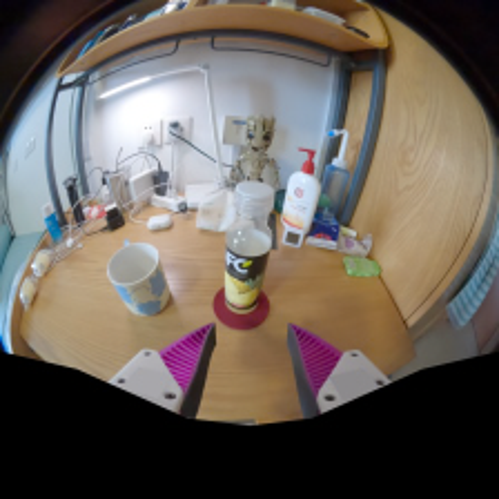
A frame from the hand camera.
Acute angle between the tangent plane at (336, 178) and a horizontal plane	87°
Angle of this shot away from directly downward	49°
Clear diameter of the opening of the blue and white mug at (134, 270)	0.075 m
